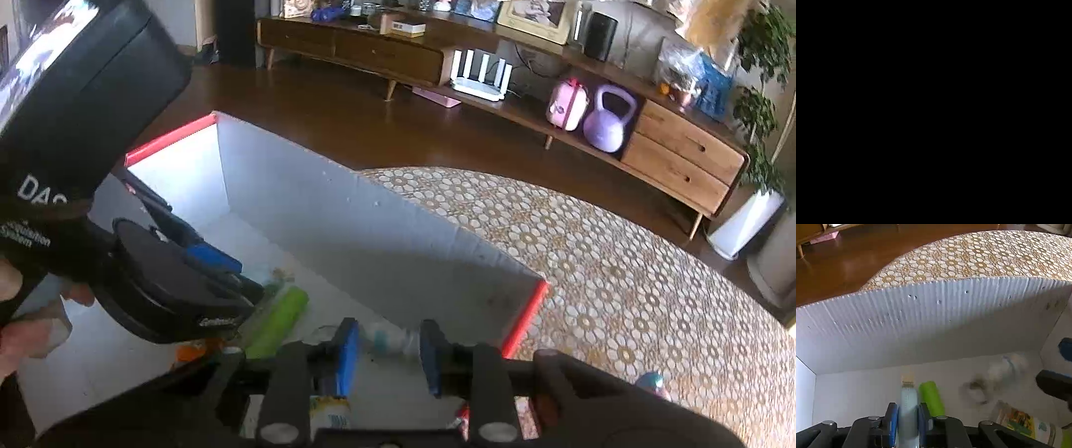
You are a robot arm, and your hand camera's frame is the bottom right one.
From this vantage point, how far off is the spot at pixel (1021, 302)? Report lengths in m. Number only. 0.166
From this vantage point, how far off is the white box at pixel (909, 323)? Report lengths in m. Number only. 0.173
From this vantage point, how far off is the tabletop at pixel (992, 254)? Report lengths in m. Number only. 0.352
